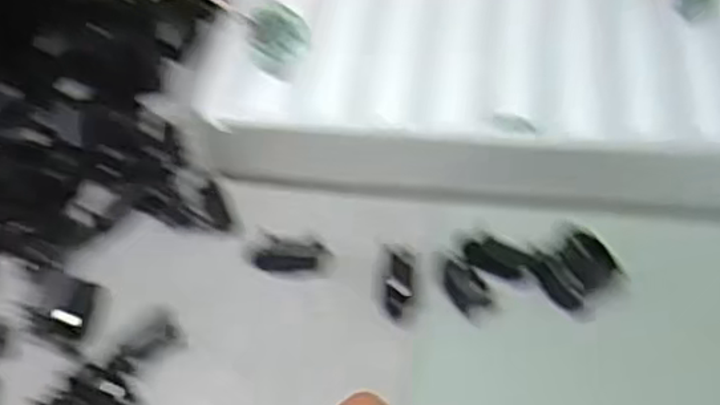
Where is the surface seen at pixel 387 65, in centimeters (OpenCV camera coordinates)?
(1.5, -7.5, 47.4)

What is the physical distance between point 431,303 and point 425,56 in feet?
0.508

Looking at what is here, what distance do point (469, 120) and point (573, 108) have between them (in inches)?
2.14

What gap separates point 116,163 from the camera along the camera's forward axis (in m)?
0.445

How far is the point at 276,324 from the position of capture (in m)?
0.390

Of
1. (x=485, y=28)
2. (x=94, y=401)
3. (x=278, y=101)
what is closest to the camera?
(x=94, y=401)

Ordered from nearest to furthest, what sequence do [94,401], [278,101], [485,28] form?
[94,401] → [278,101] → [485,28]

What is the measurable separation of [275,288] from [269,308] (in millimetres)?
11

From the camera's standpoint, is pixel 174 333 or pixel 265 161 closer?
pixel 174 333

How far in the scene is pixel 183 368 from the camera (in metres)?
0.377

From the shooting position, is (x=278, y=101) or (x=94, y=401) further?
(x=278, y=101)

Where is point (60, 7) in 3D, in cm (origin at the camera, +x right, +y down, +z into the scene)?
(-17.9, -11.7, 52.5)

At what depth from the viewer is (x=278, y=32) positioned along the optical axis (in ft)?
1.531

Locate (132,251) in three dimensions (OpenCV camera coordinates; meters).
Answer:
(-0.110, 0.024, 0.417)

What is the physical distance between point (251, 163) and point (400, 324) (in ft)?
0.390

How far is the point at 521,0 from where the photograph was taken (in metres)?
0.511

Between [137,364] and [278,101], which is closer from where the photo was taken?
[137,364]

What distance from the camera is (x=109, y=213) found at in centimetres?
43.2

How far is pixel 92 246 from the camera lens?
42.1 cm

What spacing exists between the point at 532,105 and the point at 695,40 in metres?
0.112

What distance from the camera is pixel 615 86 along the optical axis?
45.3 centimetres

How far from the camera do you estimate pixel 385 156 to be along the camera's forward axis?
42.6 cm

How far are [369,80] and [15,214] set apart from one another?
0.634ft
